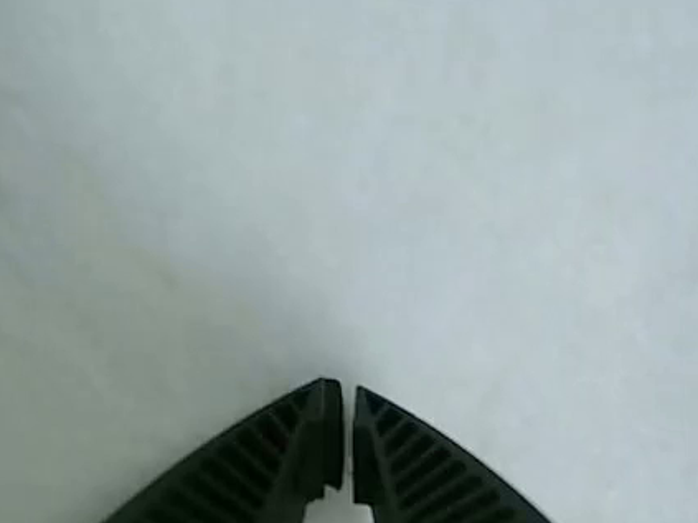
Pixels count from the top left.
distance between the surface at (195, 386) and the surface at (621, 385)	0.077 meters
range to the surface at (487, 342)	0.135 meters
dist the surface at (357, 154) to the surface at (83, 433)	0.070 meters
